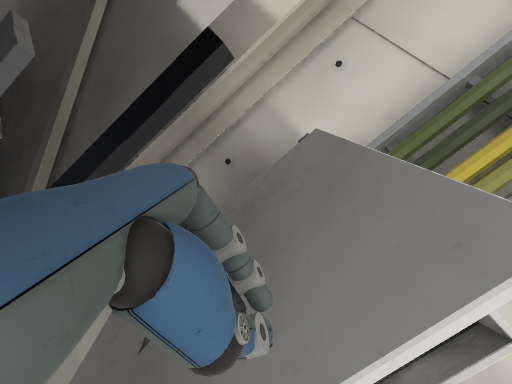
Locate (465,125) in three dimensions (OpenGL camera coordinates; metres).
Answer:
(0.584, 0.186, -0.734)

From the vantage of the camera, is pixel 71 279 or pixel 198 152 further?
pixel 198 152

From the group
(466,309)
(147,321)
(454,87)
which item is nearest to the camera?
(147,321)

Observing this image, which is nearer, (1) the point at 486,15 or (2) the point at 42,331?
(2) the point at 42,331

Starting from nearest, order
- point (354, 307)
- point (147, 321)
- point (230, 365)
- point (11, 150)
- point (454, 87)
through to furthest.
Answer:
1. point (147, 321)
2. point (230, 365)
3. point (354, 307)
4. point (454, 87)
5. point (11, 150)

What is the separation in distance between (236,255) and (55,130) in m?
2.092

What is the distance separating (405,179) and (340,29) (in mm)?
1062

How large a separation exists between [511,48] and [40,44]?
11.288 ft

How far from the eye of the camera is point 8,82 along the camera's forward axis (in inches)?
26.59

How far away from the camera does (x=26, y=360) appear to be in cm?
6.4

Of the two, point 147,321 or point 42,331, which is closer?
point 42,331

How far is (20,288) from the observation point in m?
0.064

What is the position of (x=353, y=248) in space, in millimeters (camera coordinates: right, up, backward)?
(115, -67, -310)

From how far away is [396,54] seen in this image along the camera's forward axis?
0.998m

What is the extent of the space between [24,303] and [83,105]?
2249 millimetres

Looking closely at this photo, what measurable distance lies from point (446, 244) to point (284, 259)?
0.209m

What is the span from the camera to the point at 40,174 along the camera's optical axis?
5.587ft

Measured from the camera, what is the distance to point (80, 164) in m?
0.807

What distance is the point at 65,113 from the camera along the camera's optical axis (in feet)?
5.987

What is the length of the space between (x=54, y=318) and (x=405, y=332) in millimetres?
229

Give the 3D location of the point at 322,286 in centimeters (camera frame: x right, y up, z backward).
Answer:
(7.6, -10.8, -30.0)

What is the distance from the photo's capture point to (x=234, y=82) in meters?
1.225

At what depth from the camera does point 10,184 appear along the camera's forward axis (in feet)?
6.634
